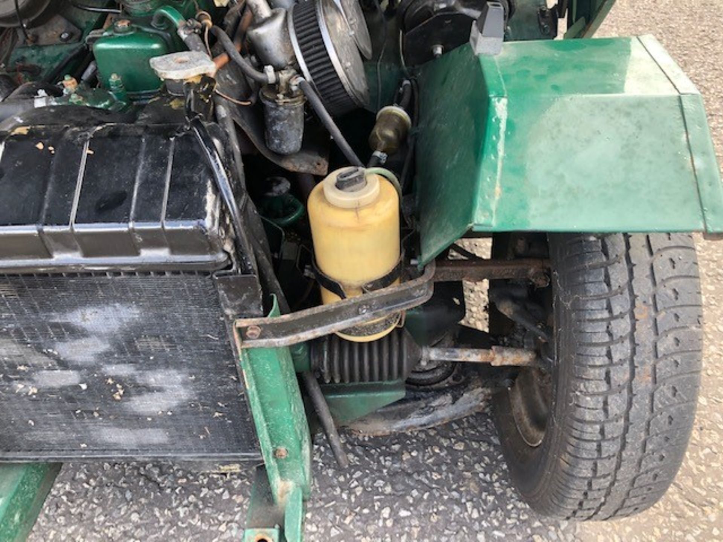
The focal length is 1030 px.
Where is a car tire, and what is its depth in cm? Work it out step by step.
Location: (608, 379)
Opposite edges: (569, 517), (647, 235)
Apparent size = √((647 − 569)² + (517 − 235)²) = 293 px
Real size ≈ 37.0 cm
Depth = focal length × real size ÷ apparent size = 1030 × 37.0 ÷ 293 = 130.1 cm
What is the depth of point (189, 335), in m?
1.273
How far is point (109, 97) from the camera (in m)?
1.374
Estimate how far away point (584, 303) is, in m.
1.265
